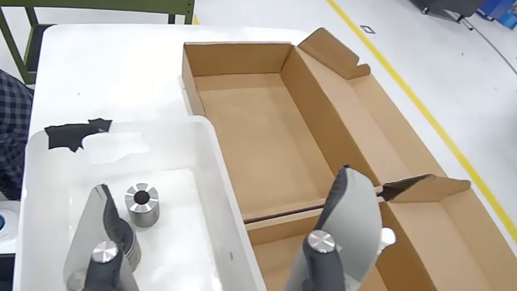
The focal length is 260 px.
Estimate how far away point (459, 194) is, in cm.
43.5
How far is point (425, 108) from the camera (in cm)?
160.2
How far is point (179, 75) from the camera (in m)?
0.49
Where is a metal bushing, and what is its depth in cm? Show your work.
Pixel: (141, 196)
Endpoints: (127, 208), (158, 202)
Apparent size = sqrt((158 - 127)^2 + (208 - 202)^2) = 32 px
Actual size ≈ 3.4 cm
Depth = focal length * actual size / apparent size = 260 * 3.4 / 32 = 27.6 cm
